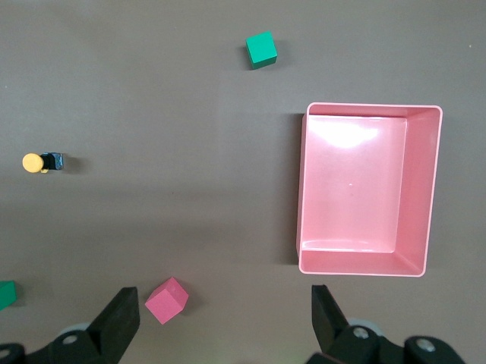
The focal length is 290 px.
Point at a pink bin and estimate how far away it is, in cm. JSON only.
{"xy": [368, 155], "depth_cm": 62.7}
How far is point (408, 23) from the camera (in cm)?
59.0
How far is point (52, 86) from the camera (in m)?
0.627
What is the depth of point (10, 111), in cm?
63.6
